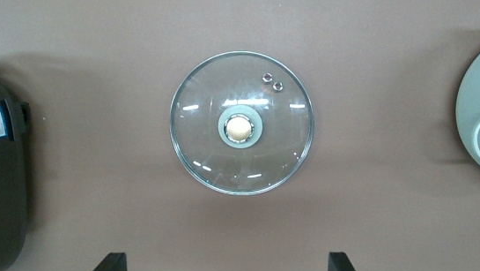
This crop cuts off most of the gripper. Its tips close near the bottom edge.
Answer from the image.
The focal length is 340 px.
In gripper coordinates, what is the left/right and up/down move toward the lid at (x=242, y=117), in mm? Move 2 millimetres left and 50 millimetres up.
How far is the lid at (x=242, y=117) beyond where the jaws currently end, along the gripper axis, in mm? 368 millimetres along the approach axis.
